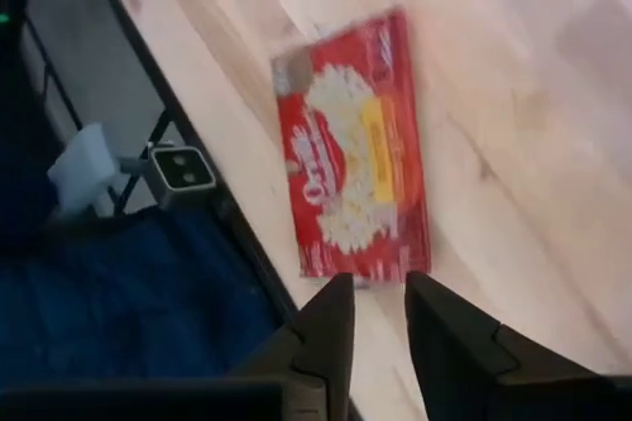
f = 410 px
Question: The popcorn bag: how long in inches? No need to be exact.
Answer: 6 inches.

Question: From where this photo was taken, how far away is the popcorn bag in inches? No need to be exact.
Answer: 10 inches.

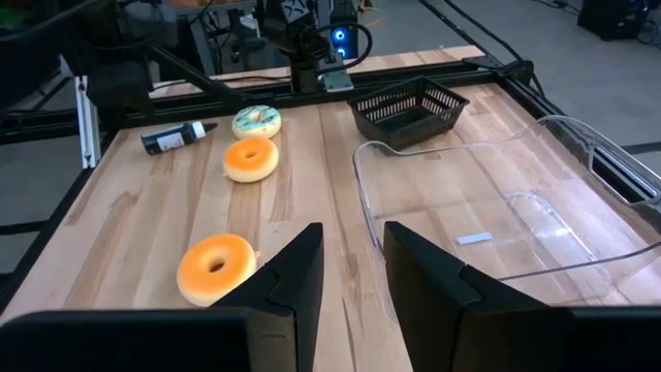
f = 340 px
Question: From where this photo was taken, how far away is the black basket in inches? No need to be exact.
Answer: 23 inches.

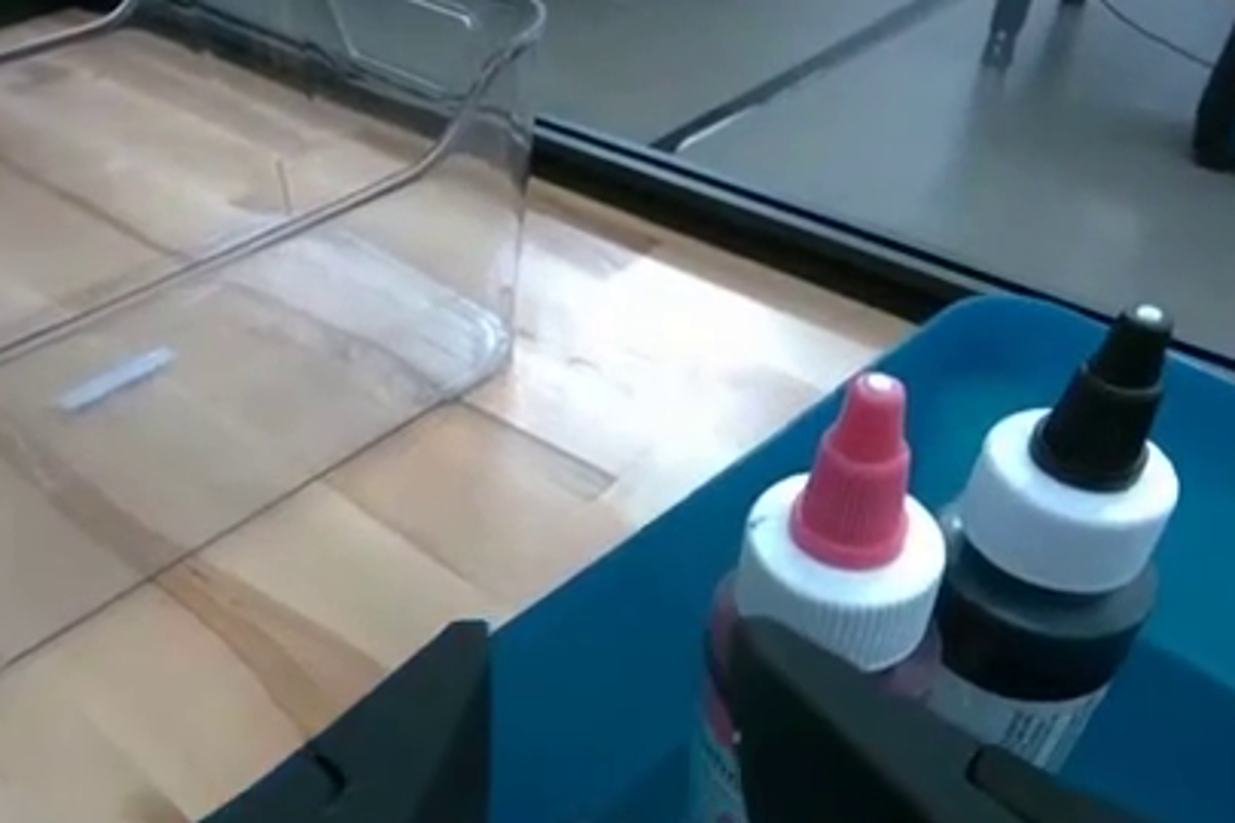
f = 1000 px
Question: From where this photo was taken, how far away is the pink-capped bottle in inches? No need to be exact.
Answer: 5 inches.

